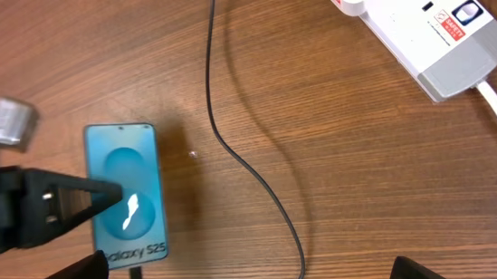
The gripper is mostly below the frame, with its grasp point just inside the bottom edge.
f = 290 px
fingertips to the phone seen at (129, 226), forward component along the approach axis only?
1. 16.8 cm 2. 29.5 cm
1. 16.8 cm

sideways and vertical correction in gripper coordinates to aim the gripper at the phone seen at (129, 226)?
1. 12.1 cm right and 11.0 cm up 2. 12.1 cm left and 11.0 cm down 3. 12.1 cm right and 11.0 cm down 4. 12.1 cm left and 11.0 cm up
2. 12.1 cm left and 11.0 cm down

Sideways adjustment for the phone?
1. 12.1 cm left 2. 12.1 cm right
1. 12.1 cm left

